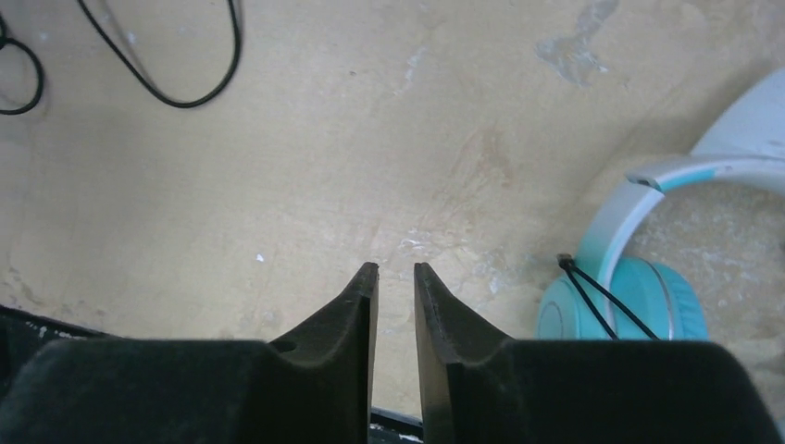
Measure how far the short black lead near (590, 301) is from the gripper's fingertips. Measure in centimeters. 9.1 cm
